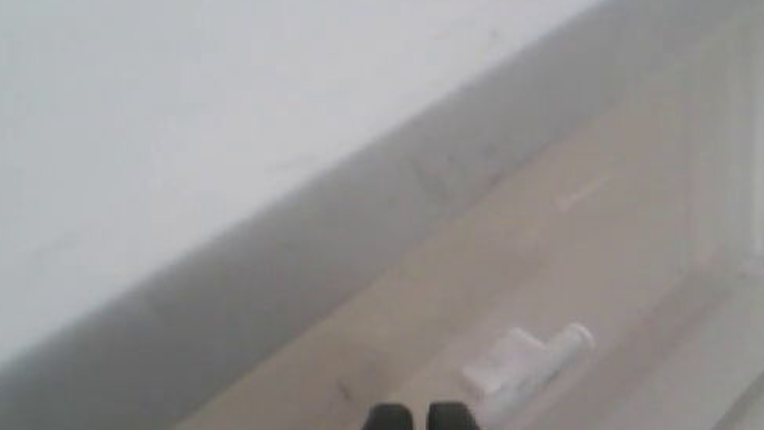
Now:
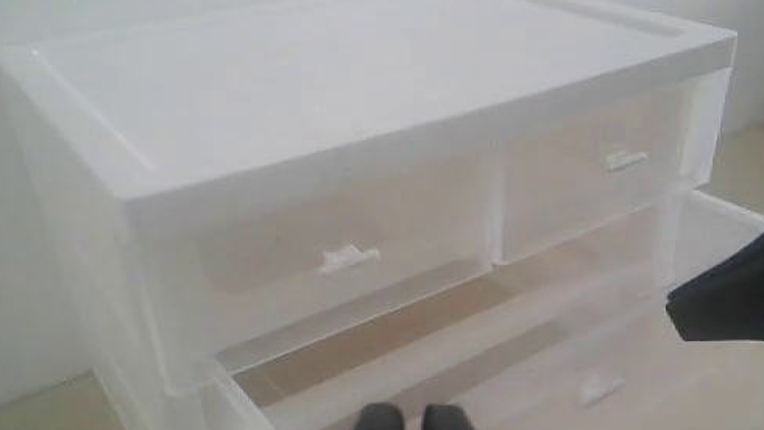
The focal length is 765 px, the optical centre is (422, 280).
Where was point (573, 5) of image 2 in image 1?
out of view
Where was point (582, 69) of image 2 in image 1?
out of view
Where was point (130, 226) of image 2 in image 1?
out of view
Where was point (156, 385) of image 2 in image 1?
out of view
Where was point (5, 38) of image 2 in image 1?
out of view
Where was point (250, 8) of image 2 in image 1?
out of view
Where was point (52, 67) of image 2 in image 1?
out of view
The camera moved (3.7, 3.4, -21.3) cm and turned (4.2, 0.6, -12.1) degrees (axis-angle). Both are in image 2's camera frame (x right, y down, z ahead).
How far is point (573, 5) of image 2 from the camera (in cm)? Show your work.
Same point in image 1: out of view, so can't triangulate
Estimated depth ≈ 50.2 cm
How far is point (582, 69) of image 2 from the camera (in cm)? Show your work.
Same point in image 1: out of view, so can't triangulate
Estimated depth ≈ 38.0 cm
